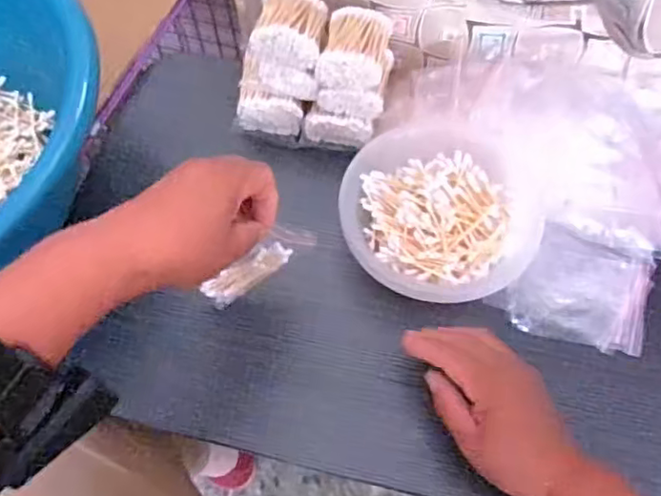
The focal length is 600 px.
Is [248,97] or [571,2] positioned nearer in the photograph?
[571,2]

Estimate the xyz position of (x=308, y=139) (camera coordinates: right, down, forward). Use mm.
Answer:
(-21, -108, 606)

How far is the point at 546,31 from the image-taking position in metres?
0.538

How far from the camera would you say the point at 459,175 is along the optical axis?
0.518m

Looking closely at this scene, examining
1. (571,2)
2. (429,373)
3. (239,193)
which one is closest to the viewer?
(239,193)

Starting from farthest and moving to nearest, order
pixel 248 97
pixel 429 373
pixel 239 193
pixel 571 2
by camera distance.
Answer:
pixel 248 97 > pixel 571 2 > pixel 429 373 > pixel 239 193

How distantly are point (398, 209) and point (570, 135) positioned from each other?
6.58 inches

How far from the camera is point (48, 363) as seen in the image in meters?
0.326

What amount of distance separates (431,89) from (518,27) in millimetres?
96

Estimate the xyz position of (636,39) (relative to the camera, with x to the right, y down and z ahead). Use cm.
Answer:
(19.0, -12.9, 36.4)

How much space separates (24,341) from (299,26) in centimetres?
34.1

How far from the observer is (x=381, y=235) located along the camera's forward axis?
20.54 inches

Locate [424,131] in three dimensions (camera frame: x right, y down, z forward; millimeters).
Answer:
(87, -108, 553)

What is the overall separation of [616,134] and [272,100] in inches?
12.45

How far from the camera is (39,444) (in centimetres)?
34.5

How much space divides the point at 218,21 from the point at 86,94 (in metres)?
0.367

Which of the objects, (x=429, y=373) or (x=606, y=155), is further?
(x=606, y=155)

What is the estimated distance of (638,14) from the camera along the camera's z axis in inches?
13.63

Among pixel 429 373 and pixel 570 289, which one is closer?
pixel 429 373

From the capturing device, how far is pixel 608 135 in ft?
1.714

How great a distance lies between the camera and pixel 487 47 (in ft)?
1.856

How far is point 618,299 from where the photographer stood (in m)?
0.519

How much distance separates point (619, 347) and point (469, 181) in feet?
0.625
